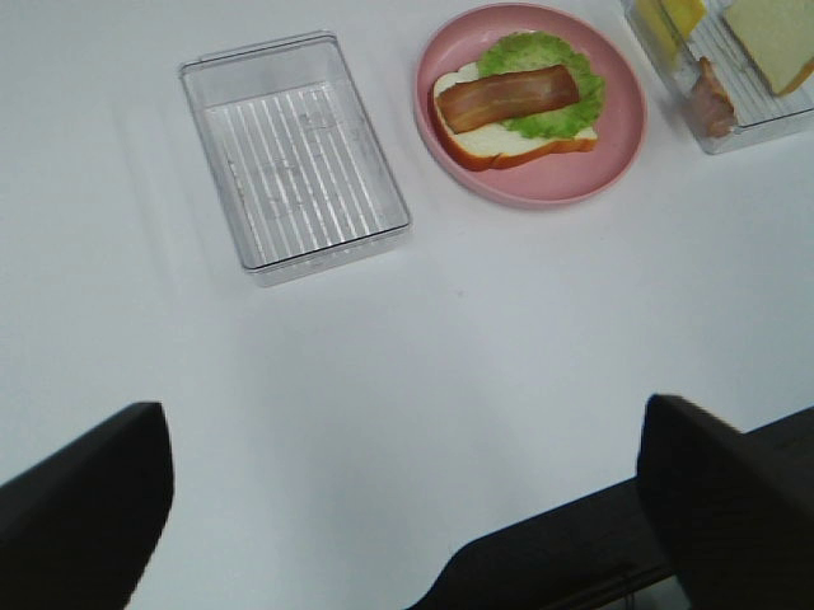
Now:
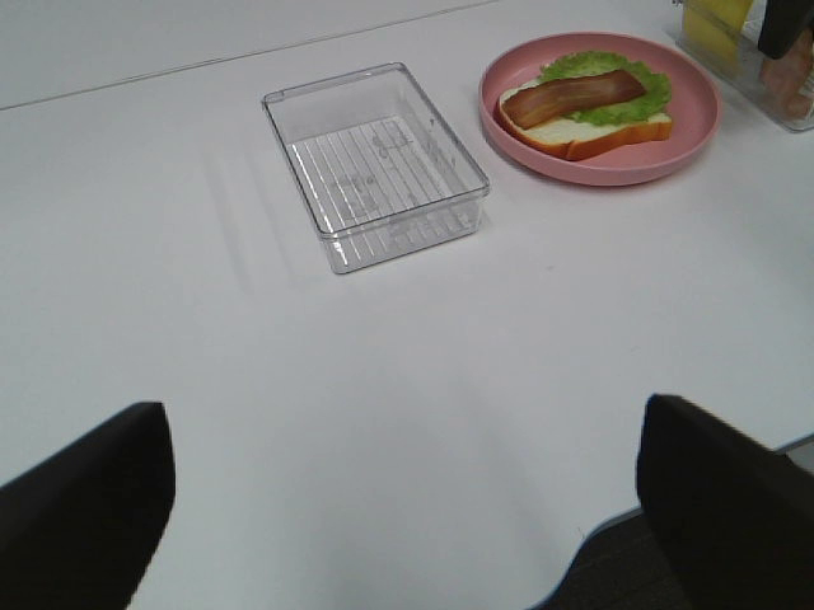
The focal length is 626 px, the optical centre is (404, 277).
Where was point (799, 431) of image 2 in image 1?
[632, 474]
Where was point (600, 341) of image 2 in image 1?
[491, 378]
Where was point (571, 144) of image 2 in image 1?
[498, 156]
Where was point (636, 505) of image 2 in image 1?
[494, 535]
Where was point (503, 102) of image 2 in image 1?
[437, 94]
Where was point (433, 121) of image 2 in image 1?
[362, 120]
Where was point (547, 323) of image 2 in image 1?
[448, 357]
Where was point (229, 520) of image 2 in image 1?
hidden
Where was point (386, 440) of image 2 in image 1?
[296, 470]
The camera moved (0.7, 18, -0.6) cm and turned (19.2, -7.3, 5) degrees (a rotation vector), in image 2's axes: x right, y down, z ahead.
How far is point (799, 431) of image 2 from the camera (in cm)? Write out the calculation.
Match in image 1: (632, 474)
Lens distortion: small
Corrected for the turn = (632, 474) rotated by (-19.2, 7.3, -5) degrees = (815, 735)
Disparity in y = 735 - 431 = 304 px
Pixels from centre = 735 - 277 = 458 px
Depth = (focal length · move down - pixels from centre · move ahead) / disparity = (626 · 18 - 458 · (-0.6)) / 304 = (11268 - (-274.8)) / 304 = 11542.8 / 304 = 38.0 cm
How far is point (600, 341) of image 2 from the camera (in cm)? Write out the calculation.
Match in image 1: (491, 378)
Lens distortion: small
Corrected for the turn = (491, 378) rotated by (-19.2, 7.3, -5) degrees = (611, 608)
Disparity in y = 608 - 341 = 267 px
Pixels from centre = 608 - 277 = 331 px
Depth = (focal length · move down - pixels from centre · move ahead) / disparity = (626 · 18 - 331 · (-0.6)) / 267 = (11268 - (-198.6)) / 267 = 11466.6 / 267 = 42.9 cm
